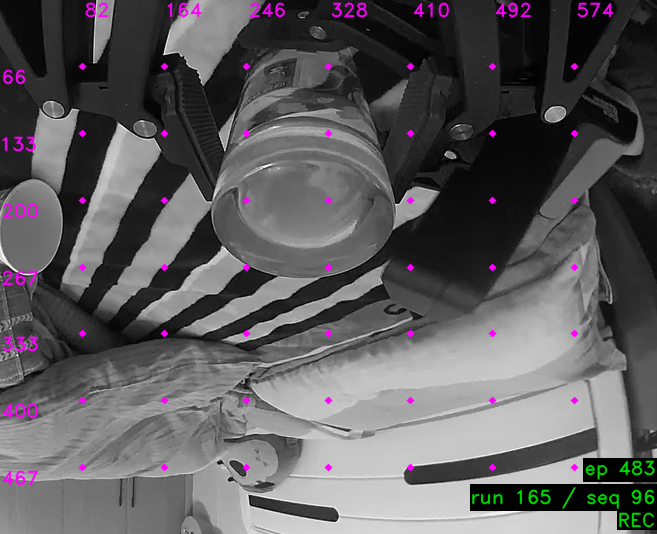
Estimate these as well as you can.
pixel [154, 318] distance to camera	47 cm.
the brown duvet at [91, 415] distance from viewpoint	38 cm.
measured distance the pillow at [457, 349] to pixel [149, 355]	45 cm.
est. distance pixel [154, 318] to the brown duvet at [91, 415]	20 cm.
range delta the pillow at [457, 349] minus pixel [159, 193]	13 cm.
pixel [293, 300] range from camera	41 cm.
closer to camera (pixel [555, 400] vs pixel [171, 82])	Pixel [171, 82].
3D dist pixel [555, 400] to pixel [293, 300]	65 cm.
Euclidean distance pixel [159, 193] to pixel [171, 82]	22 cm.
